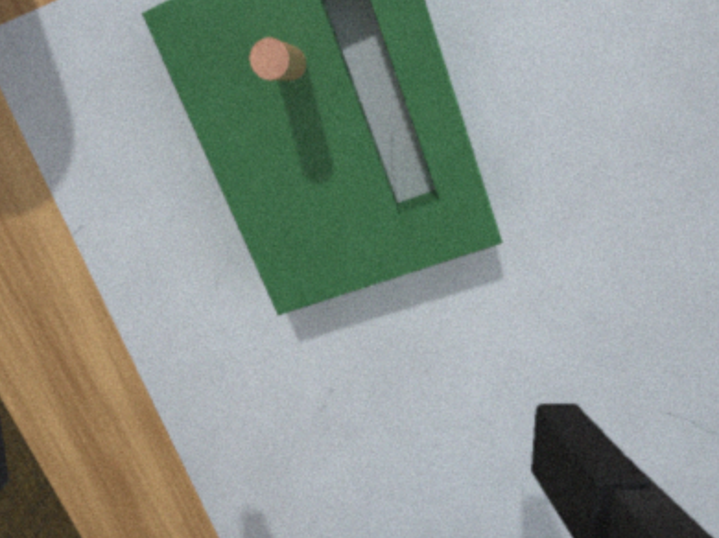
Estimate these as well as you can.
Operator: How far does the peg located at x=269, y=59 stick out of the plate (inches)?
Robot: ~1.0 inches
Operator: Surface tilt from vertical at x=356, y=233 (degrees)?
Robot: ~90°
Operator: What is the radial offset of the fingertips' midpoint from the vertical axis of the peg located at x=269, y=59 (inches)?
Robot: ~2.6 inches
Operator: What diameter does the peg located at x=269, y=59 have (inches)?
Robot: ~0.3 inches
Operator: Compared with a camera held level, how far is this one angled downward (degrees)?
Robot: ~69°
